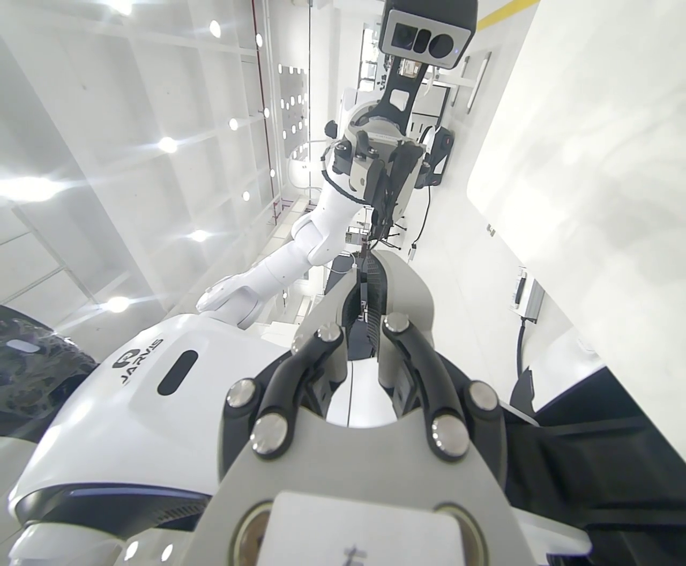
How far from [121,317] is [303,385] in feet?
19.491

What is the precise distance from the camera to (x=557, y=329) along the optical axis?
3.478 ft

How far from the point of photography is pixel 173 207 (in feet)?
15.240

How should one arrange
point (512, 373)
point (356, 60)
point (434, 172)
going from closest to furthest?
point (512, 373), point (434, 172), point (356, 60)

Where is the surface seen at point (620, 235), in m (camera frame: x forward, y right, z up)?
(0.261, 0.280, 0.032)

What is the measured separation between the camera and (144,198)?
4165 mm

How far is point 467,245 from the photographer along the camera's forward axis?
209.0 centimetres

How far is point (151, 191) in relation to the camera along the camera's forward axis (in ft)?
13.911

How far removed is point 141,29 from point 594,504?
6.542 m

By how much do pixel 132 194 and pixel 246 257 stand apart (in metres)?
2.849

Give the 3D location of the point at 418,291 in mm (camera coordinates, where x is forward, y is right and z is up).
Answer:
(101, 23, -11)

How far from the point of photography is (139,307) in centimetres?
441.5

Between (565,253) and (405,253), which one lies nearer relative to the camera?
(565,253)

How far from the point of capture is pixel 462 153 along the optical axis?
245.4 cm

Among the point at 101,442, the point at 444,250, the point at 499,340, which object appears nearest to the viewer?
the point at 101,442

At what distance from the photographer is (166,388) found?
34.1cm

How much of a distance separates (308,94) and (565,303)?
26.145 ft

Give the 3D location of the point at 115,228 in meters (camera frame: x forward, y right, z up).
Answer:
(3.884, -4.036, 0.590)

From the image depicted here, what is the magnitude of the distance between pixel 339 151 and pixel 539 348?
1365mm

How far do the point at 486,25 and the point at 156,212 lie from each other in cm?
555.8

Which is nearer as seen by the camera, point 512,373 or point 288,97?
point 512,373

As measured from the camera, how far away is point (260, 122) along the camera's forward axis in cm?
655.6

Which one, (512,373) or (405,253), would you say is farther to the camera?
(405,253)
